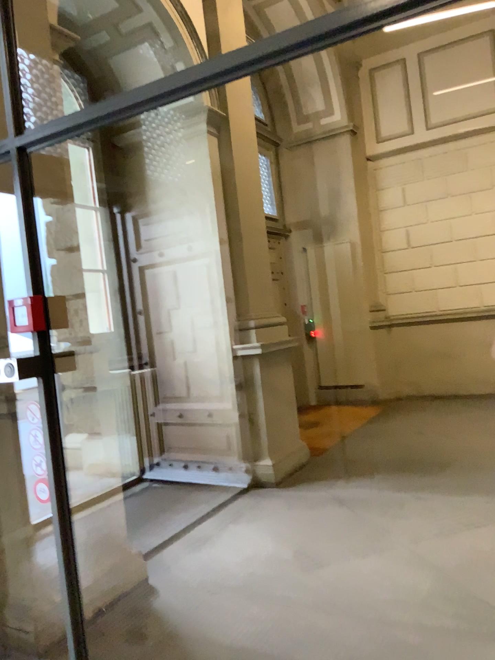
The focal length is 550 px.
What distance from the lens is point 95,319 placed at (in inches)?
133

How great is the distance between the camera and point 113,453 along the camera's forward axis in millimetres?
3381

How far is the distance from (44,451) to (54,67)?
2.50 meters

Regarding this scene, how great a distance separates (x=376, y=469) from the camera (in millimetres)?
4984

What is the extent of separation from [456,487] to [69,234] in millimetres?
3517

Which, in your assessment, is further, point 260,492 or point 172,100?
point 260,492

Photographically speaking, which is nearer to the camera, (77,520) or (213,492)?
(77,520)

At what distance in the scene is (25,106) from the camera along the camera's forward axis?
2.21 meters

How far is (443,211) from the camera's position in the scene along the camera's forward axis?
146 cm

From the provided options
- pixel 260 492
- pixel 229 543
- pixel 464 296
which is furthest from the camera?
pixel 260 492

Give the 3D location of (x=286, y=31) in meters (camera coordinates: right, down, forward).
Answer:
(0.11, -0.85, 1.57)

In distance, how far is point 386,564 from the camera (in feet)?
10.8

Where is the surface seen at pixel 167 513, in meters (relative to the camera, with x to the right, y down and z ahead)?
(-0.67, 1.52, 4.52)

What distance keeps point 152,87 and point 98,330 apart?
1836mm

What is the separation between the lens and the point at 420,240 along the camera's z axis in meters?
1.50

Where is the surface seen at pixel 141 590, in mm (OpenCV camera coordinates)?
(-641, 1577, 3301)

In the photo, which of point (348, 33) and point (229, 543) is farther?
point (229, 543)

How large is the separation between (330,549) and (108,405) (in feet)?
5.64

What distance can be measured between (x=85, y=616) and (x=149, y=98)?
2653mm

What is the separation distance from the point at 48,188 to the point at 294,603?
9.14 feet

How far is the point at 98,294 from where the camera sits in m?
3.46

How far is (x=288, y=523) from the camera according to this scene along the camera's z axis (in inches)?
162

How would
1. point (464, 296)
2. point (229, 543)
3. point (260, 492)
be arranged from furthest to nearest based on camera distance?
point (260, 492) > point (229, 543) > point (464, 296)
